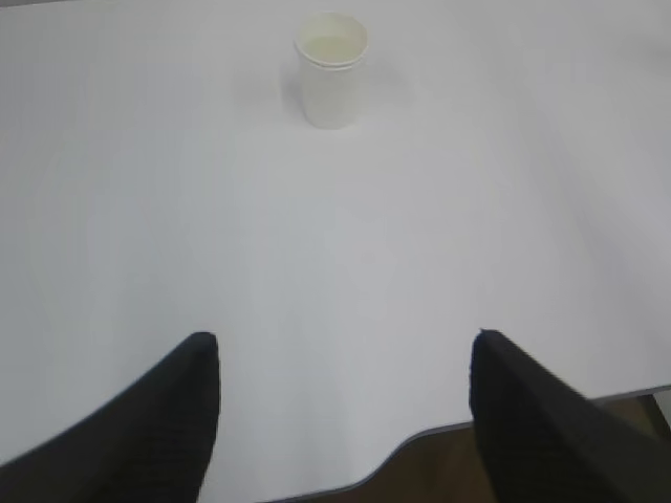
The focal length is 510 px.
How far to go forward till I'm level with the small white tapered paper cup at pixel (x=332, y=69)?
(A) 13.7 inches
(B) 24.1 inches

(A)

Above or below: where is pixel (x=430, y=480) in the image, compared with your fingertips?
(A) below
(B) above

(A)

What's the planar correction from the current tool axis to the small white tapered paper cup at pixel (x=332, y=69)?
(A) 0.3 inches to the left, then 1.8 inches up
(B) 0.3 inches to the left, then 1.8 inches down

(A)

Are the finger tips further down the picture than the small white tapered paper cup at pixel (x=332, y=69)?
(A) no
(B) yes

(B)

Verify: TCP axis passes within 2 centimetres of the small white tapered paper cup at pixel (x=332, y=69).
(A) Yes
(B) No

(B)

